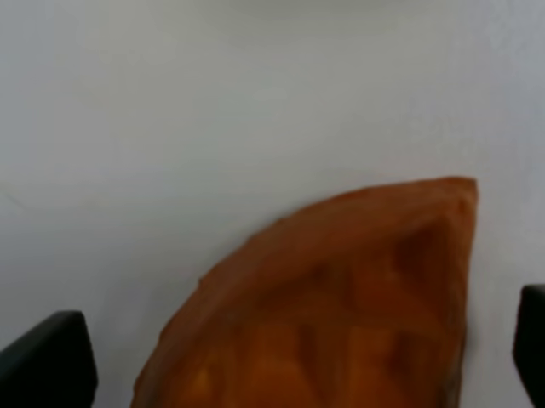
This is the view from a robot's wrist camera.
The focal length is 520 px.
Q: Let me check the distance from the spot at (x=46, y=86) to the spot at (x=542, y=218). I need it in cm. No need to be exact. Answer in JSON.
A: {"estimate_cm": 14}
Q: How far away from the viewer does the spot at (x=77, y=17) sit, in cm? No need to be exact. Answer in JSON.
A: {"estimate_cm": 15}
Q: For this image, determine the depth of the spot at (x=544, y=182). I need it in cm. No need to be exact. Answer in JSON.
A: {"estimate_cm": 14}
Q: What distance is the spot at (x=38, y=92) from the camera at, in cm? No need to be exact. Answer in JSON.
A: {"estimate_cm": 15}
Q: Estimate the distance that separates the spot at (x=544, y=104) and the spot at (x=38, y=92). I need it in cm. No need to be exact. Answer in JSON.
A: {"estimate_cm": 14}
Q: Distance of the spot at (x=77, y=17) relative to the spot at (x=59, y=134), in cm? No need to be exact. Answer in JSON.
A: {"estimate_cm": 3}
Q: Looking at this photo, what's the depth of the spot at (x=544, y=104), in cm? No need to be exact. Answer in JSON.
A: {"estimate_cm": 14}
